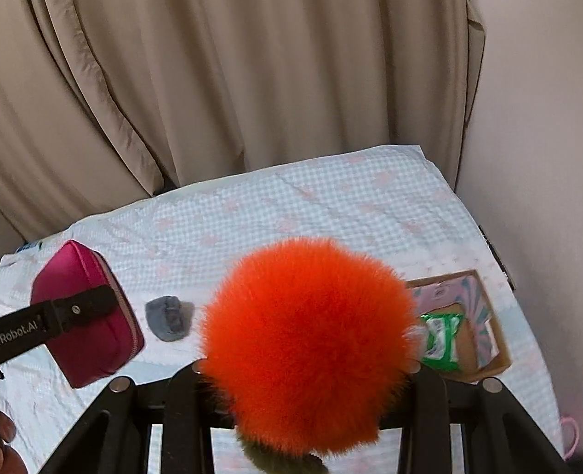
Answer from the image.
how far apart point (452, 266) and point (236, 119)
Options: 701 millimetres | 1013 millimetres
701 millimetres
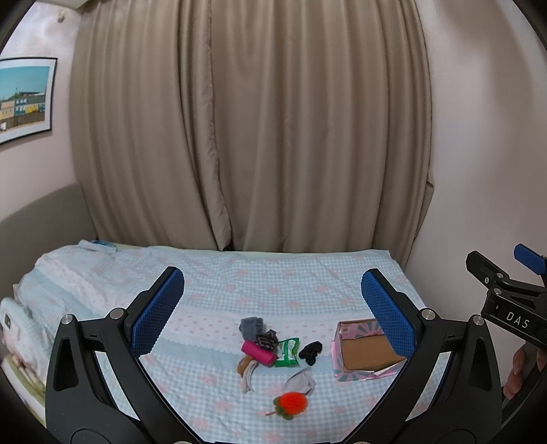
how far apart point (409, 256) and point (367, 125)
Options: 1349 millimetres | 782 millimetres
782 millimetres
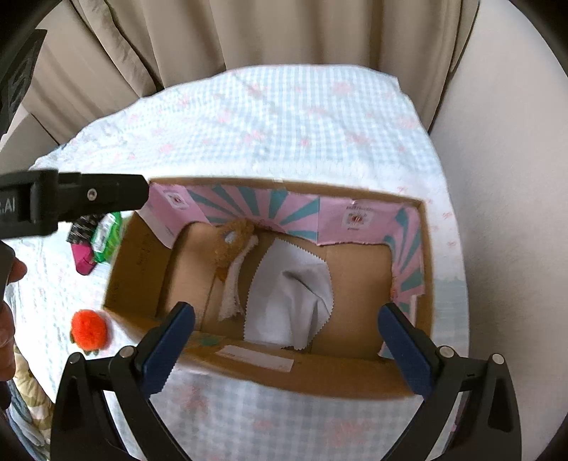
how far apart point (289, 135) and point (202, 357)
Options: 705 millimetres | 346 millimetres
346 millimetres
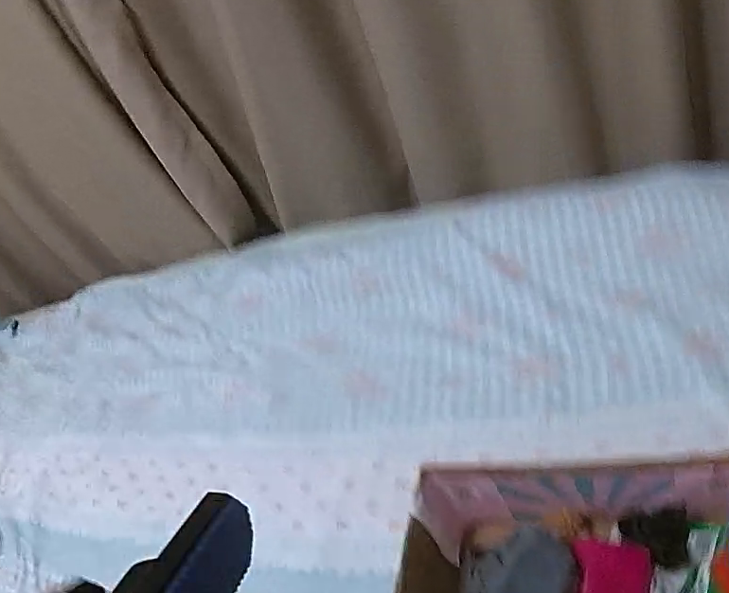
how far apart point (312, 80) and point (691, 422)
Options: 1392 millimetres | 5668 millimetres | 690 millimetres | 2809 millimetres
690 millimetres
